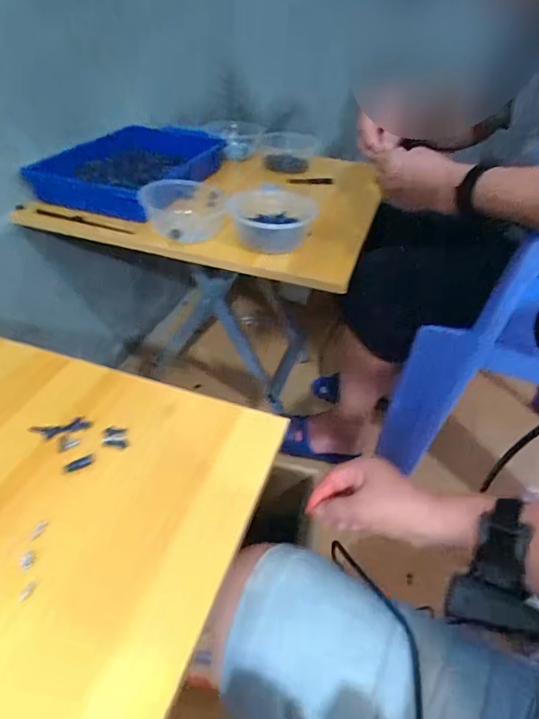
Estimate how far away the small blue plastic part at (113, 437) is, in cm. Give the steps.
Opposite edges: (101, 439), (128, 439)
Physical span ≈ 2.4 cm
Apparent span = 128 − 101 = 27 px
Focal length ≈ 460 px
Depth = focal length × physical span / apparent span = 460 × 2.4 / 27 = 40.9 cm
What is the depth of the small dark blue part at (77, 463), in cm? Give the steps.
Opposite edges: (63, 470), (94, 457)
Physical span ≈ 2.8 cm
Apparent span = √((94 − 63)² + (470 − 457)²) = 34 px
Depth = focal length × physical span / apparent span = 460 × 2.8 / 34 = 37.9 cm
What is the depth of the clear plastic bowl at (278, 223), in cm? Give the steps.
Opposite edges: (228, 212), (318, 212)
Physical span ≈ 13.7 cm
Apparent span = 318 − 228 = 90 px
Depth = focal length × physical span / apparent span = 460 × 13.7 / 90 = 70.0 cm
